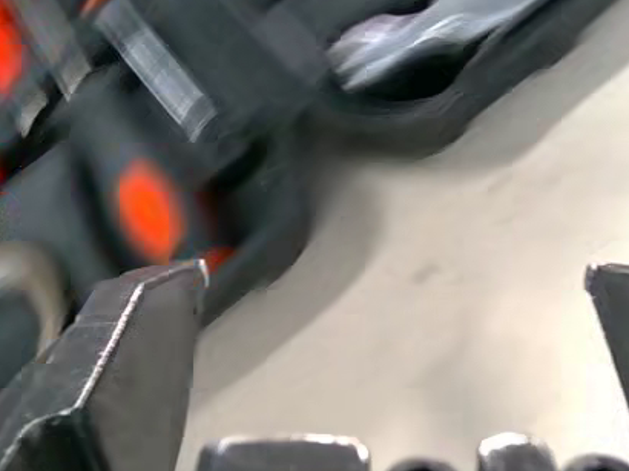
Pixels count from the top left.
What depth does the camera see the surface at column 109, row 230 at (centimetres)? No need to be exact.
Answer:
18 cm
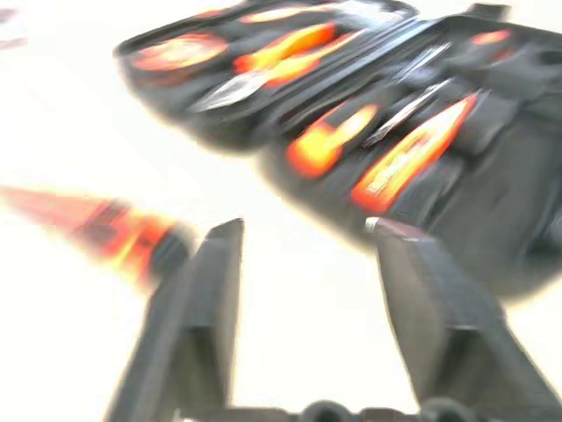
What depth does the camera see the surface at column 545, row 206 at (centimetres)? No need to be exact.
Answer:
17 cm
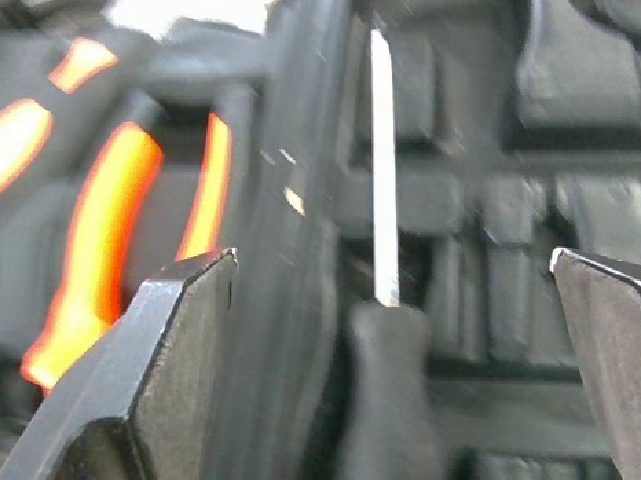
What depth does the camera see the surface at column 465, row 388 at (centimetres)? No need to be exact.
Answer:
14 cm
